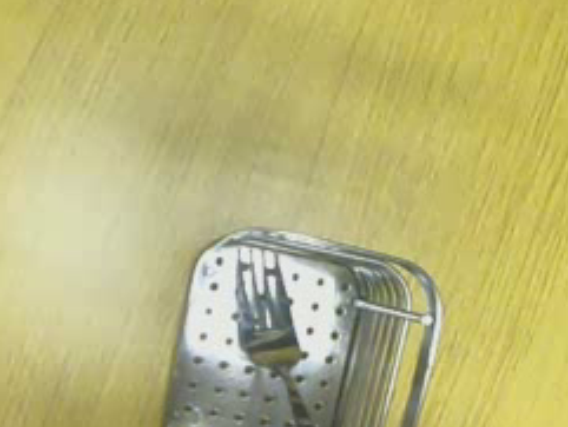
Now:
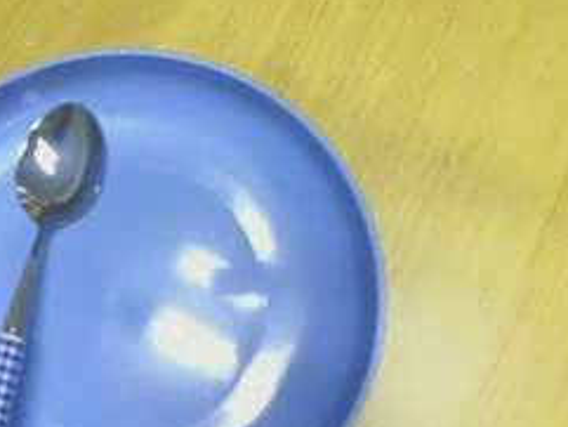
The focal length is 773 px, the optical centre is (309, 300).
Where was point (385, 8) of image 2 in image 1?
out of view
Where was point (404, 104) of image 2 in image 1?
out of view
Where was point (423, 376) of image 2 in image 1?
out of view
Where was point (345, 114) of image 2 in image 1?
out of view
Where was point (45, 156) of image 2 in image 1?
out of view
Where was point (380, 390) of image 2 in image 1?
out of view
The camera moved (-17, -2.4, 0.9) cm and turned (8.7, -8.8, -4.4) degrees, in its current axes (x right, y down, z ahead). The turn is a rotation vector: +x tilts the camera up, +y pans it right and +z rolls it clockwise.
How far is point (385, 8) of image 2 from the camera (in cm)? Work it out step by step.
Match in image 1: out of view, so can't triangulate
Estimated depth ≈ 32.9 cm
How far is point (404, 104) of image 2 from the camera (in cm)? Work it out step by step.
Match in image 1: out of view, so can't triangulate
Estimated depth ≈ 32.1 cm
